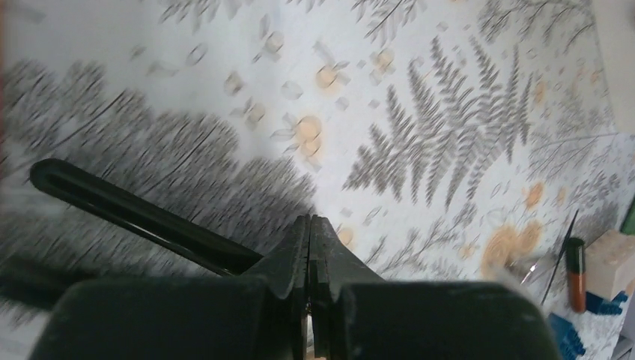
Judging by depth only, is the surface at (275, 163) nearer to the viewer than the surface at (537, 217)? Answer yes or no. yes
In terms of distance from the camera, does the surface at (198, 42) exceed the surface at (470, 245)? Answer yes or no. no
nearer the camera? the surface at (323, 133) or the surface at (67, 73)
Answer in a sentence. Between the surface at (67, 73) and the surface at (323, 133), the nearer to the camera turns out to be the surface at (67, 73).
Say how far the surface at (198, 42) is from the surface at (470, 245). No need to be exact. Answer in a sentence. The actual distance between the surface at (198, 42) and the surface at (470, 245) is close to 210 mm.
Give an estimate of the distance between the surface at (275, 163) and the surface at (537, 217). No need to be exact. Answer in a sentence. Measured in 3D, the distance from the surface at (275, 163) to the surface at (537, 217) is 240 mm.
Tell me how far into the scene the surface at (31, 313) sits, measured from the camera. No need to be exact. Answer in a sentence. The camera sees the surface at (31, 313) at a depth of 107 mm.
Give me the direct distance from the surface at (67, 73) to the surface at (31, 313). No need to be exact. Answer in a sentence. The segment joining the surface at (67, 73) and the surface at (31, 313) has a length of 80 mm.
